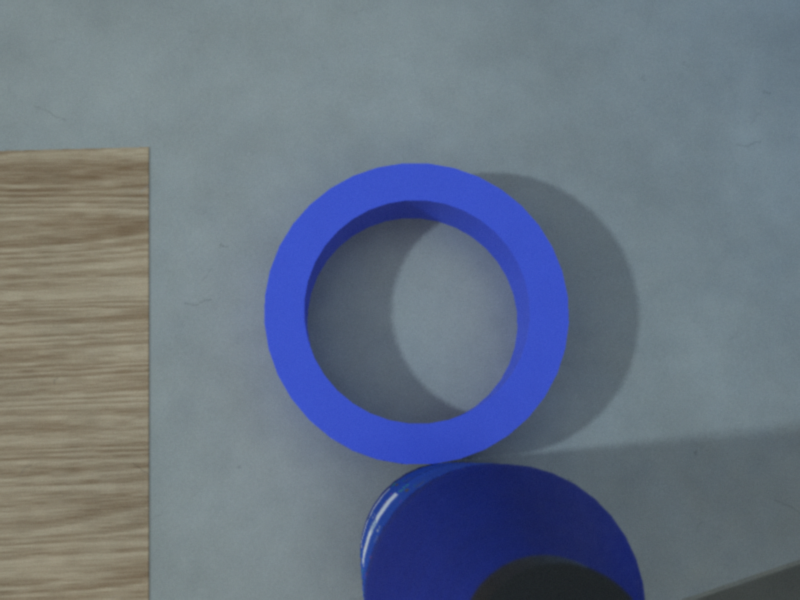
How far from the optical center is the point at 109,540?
1.025ft

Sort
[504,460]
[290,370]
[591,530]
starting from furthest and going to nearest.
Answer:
[504,460] → [290,370] → [591,530]

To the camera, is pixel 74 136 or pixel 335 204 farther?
pixel 74 136

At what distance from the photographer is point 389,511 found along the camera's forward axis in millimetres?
229

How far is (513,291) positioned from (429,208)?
4.4cm

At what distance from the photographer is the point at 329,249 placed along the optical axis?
1.055ft

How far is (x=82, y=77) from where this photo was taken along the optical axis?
0.34m

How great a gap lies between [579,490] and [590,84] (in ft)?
0.65

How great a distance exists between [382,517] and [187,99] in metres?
0.18

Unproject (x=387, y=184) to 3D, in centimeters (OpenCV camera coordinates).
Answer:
(-0.4, -4.0, 31.4)

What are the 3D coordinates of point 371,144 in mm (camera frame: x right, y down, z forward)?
(-11, -58, 342)

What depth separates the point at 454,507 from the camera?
0.624 ft

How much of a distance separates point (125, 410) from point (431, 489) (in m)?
0.16

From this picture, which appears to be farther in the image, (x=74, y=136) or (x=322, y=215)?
(x=74, y=136)

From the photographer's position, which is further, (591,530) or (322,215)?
(322,215)

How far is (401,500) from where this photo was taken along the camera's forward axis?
8.79 inches

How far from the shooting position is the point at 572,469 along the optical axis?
325mm

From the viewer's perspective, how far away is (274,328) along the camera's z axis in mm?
304

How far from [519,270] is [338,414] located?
0.08 meters

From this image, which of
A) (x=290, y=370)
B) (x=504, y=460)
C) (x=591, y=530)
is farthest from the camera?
(x=504, y=460)

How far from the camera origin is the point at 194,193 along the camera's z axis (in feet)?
1.10

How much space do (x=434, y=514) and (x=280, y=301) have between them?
5.15 inches

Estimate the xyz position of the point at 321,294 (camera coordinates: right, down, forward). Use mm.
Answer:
(-28, -2, 331)
